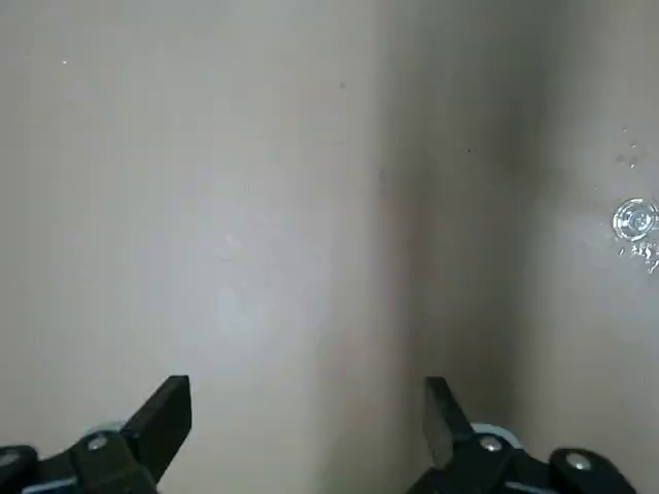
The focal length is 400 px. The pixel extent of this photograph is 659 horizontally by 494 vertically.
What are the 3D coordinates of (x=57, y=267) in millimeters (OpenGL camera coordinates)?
(-393, -21, -567)

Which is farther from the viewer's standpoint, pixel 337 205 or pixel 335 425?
pixel 335 425

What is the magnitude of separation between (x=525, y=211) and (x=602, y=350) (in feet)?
0.825

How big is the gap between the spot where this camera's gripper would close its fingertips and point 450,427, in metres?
0.063

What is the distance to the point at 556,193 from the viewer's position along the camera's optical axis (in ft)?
1.802

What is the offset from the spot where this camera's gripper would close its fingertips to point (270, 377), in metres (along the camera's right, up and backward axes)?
(-0.084, -0.138, -0.447)

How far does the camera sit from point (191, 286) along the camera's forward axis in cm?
57.4

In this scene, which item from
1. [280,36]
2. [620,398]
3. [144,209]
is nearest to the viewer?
[280,36]

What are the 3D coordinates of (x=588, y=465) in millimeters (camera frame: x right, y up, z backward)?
(56, -47, -87)

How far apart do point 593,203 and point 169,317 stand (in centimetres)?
62.6

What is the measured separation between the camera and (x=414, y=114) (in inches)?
20.75

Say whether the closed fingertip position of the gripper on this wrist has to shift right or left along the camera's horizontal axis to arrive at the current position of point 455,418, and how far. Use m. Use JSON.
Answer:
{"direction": "right", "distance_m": 0.043}

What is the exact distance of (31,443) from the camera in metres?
0.624

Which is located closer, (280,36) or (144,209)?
(280,36)

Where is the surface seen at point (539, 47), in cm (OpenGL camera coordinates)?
(26.8, 26.5, -51.1)

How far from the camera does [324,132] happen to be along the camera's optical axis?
531 mm

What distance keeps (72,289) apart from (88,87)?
281mm

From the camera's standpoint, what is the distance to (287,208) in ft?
1.810

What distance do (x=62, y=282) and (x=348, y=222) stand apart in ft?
1.383

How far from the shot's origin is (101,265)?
1.861 ft

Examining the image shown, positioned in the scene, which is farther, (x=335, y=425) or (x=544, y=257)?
(x=335, y=425)

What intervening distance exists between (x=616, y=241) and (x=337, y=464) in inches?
21.14

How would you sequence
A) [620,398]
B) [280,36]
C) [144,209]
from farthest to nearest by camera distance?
[620,398]
[144,209]
[280,36]

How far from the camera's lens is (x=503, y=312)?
0.584 meters

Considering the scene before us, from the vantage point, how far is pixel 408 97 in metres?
0.522

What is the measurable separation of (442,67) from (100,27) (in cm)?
44.0

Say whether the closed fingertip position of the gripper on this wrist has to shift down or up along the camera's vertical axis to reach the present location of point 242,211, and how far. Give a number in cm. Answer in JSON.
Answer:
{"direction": "up", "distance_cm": 10.8}
